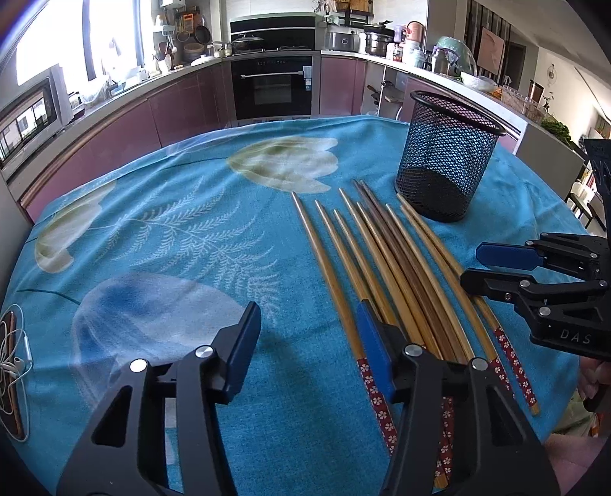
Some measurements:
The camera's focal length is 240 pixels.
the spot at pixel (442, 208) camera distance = 18.0 cm.
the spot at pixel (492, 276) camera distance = 11.5 cm.
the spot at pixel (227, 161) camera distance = 24.1 cm.
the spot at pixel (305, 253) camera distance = 16.1 cm.
